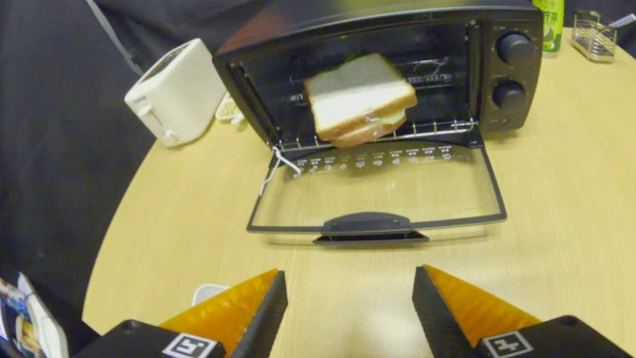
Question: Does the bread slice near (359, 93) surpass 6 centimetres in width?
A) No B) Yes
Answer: B

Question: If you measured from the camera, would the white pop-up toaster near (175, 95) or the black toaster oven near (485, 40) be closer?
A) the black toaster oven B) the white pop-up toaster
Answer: A

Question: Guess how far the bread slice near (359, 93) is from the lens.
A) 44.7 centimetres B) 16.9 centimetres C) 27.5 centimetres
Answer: C

